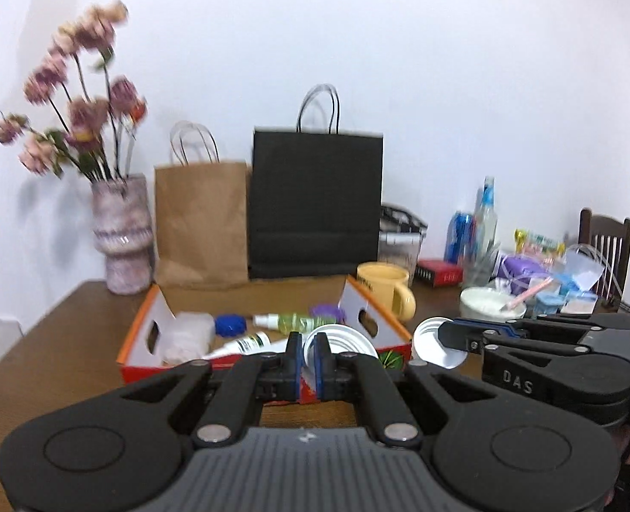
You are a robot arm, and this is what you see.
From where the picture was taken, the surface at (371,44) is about 62.5 centimeters away.
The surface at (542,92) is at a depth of 71.9 centimeters.
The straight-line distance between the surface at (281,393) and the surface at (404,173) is 71.9 centimeters.
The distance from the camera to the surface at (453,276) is 71.3 centimeters.
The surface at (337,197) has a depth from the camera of 60.7 centimeters.
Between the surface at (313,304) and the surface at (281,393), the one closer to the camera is the surface at (281,393).
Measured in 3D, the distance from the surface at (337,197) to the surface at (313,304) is 20.8 centimeters.
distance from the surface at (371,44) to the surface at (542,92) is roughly 59.2 centimeters
